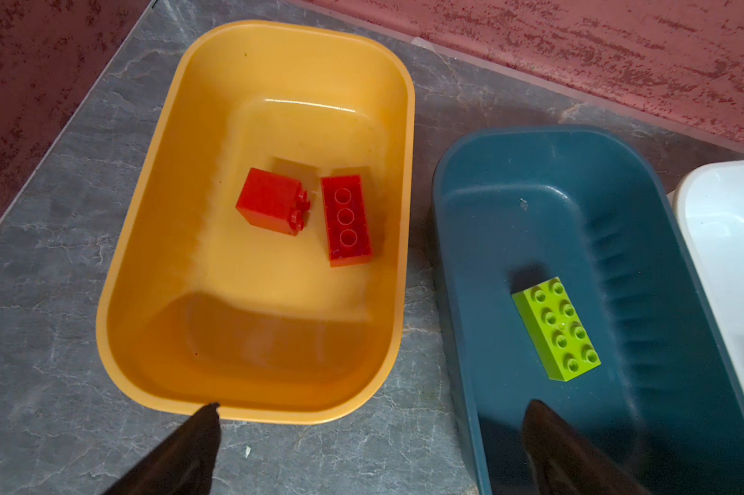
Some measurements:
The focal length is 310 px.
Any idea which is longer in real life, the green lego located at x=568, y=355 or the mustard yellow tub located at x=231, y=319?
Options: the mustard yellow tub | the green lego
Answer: the mustard yellow tub
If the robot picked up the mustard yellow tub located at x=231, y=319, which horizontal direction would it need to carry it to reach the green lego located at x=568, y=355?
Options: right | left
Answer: right
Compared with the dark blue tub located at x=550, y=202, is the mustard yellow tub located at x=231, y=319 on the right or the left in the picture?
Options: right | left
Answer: left
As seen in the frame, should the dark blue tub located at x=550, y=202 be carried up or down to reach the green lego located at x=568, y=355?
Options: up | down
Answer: down
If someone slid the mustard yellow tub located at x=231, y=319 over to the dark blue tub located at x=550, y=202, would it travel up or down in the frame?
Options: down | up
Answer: up
